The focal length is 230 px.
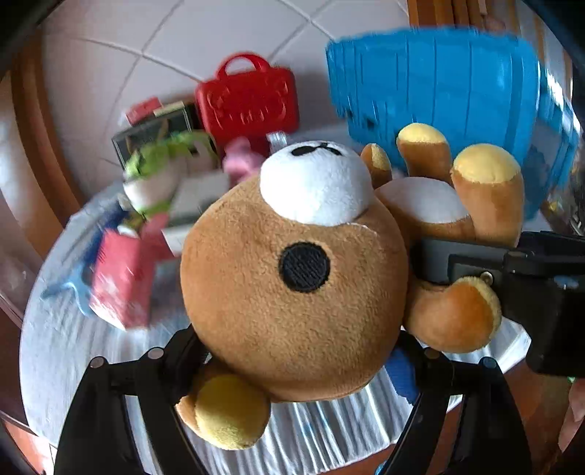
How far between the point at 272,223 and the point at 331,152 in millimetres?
30

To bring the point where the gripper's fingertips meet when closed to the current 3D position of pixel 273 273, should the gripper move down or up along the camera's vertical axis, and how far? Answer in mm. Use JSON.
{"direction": "up", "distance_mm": 27}

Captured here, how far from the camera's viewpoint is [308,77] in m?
0.643

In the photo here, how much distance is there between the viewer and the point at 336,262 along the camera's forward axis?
0.064 meters

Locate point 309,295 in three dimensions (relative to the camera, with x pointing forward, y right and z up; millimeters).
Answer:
(63, 5, -14)

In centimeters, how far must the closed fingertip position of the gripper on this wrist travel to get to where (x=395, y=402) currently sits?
14.1

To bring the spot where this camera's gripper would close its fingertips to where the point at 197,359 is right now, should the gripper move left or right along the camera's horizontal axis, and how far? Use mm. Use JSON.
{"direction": "left", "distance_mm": 39}

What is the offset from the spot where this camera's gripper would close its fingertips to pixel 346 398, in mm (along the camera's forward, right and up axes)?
(30, 48, -99)

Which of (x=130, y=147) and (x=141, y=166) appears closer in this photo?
(x=141, y=166)

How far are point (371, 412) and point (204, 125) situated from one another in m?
0.711

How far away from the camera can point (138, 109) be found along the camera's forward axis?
0.455m

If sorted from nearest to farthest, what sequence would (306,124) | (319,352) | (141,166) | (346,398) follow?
1. (319,352)
2. (346,398)
3. (141,166)
4. (306,124)

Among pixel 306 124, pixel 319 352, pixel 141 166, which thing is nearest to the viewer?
pixel 319 352

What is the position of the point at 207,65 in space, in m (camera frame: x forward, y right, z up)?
(0.524, -0.283, 0.607)

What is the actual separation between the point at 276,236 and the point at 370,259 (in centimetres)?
2.9

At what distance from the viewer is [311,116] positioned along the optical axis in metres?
0.751

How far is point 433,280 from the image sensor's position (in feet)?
0.242

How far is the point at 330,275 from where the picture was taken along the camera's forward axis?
0.209ft

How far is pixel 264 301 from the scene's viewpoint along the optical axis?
65mm

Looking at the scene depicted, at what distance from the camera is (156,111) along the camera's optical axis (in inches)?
19.08

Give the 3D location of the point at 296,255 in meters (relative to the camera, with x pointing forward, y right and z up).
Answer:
(0.065, 0.001, -0.003)

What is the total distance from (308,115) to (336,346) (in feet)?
2.842

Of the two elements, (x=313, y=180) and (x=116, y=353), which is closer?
(x=313, y=180)

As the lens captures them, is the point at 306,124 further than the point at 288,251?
Yes

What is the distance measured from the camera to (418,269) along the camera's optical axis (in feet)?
0.266

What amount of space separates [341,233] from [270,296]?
0.028m
